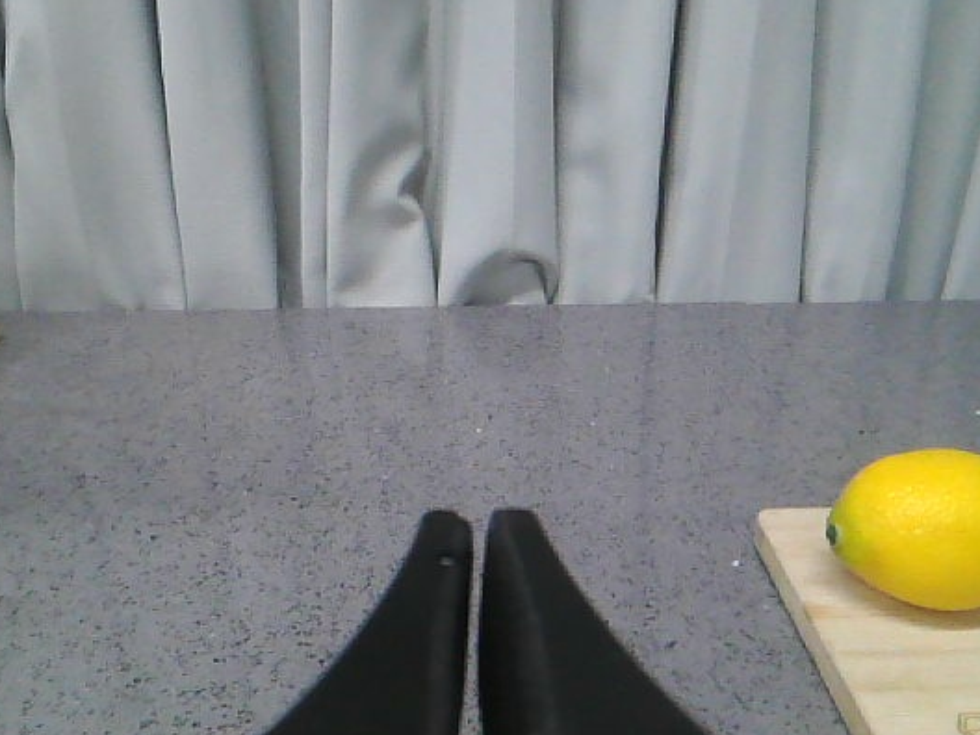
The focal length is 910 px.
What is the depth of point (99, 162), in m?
0.684
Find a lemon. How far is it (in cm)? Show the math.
Position in the image: (941, 529)
Edges: (937, 450), (937, 609)
Apparent size = 609 - 450 = 159 px
True size ≈ 6.4 cm
Depth = focal length × true size / apparent size = 910 × 6.4 / 159 = 36.6 cm
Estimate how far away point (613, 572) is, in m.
0.442
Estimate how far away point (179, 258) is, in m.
0.728
